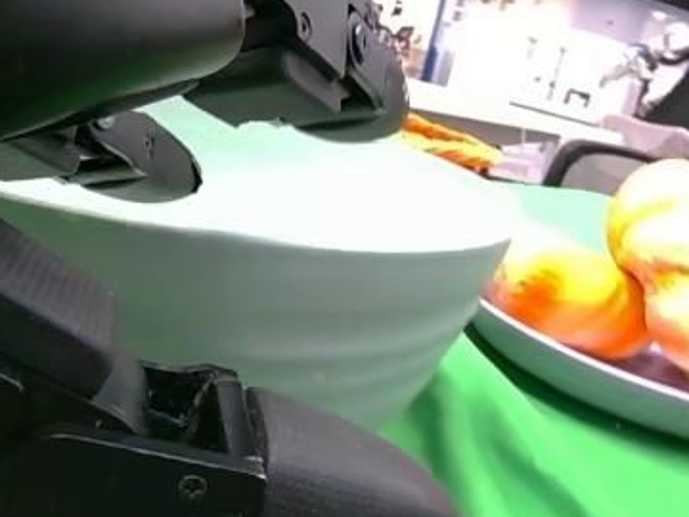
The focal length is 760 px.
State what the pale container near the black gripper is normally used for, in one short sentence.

It is normally used for holding food or other items.

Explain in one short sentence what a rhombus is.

A rhombus is a four-sided flat shape whose sides are all the same length.

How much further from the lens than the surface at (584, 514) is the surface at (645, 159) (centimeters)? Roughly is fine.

The surface at (645, 159) is farther by 164 centimetres.

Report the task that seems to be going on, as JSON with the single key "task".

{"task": "handling a pale bowl with a black robotic gripper"}

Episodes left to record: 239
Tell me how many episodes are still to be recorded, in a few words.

239 episodes

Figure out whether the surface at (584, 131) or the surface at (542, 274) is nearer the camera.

Closer: the surface at (542, 274)

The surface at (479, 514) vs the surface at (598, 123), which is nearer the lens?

The surface at (479, 514) is the nearer one.

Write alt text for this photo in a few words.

Black gripper at a pale bowl on green cloth

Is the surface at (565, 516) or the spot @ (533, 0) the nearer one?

That's the surface at (565, 516).

